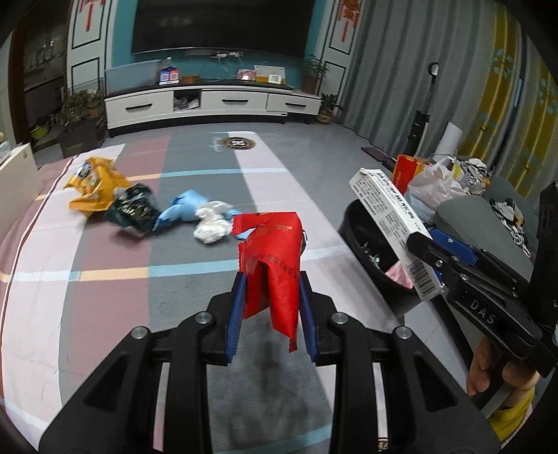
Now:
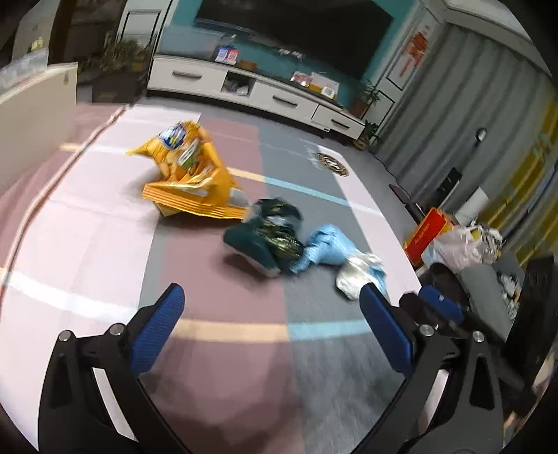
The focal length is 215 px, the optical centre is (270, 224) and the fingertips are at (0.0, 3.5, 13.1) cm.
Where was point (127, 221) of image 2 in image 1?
[71, 227]
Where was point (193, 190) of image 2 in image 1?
[90, 196]
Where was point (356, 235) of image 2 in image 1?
[239, 194]
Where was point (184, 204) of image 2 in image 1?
[89, 206]
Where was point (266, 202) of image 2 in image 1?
[131, 189]
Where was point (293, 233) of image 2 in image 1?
[144, 203]
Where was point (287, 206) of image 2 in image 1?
[143, 187]
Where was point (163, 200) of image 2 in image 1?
[79, 208]
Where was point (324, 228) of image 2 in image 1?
[182, 194]
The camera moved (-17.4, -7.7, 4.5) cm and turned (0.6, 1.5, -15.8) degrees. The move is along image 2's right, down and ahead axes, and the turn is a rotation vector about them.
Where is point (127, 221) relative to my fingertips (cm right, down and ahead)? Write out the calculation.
In image 1: (71, 227)
Lens distortion: too large to triangulate
Estimated depth ~ 17.4 cm
Right of the camera ~ -13.8 cm
Down from the camera ~ -0.2 cm
From the fingertips = (right, down, depth) - fingertips = (-13.8, -0.2, 17.4) - (0.0, 3.5, 13.1) = (-13.8, -3.7, 4.3) cm
Between the fingers? no
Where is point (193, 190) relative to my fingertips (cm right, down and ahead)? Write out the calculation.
In image 1: (90, 196)
Lens distortion: too large to triangulate
Estimated depth ~ 17.0 cm
Right of the camera ~ -6.5 cm
Down from the camera ~ -2.9 cm
From the fingertips = (right, down, depth) - fingertips = (-6.5, -2.9, 17.0) - (0.0, 3.5, 13.1) = (-6.5, -6.4, 3.9) cm
Between the fingers? no
